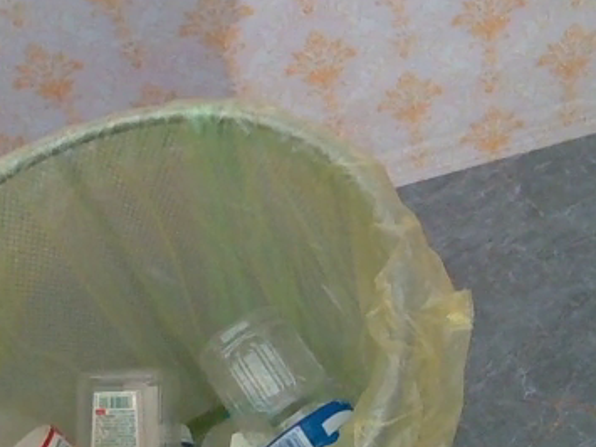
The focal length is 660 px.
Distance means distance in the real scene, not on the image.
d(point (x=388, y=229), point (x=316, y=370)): 173 millimetres
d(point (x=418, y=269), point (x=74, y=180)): 212 millimetres
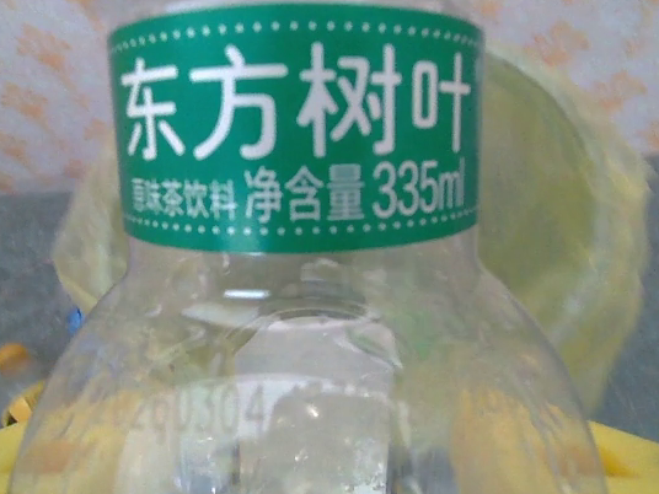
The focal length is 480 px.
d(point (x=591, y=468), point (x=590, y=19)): 467 millimetres
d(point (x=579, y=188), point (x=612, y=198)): 25 millimetres
